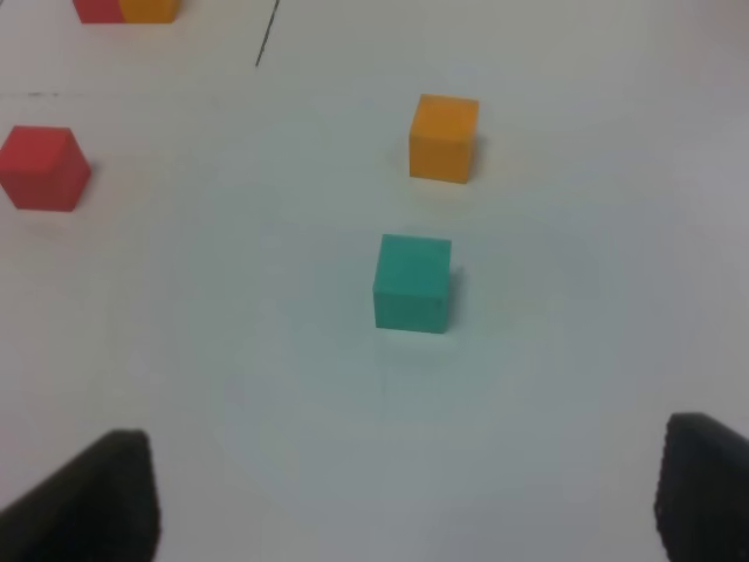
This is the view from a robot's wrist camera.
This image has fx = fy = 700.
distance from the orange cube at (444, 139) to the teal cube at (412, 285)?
Going straight from the orange cube at (444, 139) to the teal cube at (412, 285) covers 11.9 centimetres.
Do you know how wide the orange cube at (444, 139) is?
Side to side, the width of the orange cube at (444, 139) is about 4.2 centimetres.
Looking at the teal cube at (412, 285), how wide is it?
The span of the teal cube at (412, 285) from edge to edge is 4.2 centimetres.
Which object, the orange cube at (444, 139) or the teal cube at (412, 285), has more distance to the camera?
As for the orange cube at (444, 139) and the teal cube at (412, 285), the farther away is the orange cube.
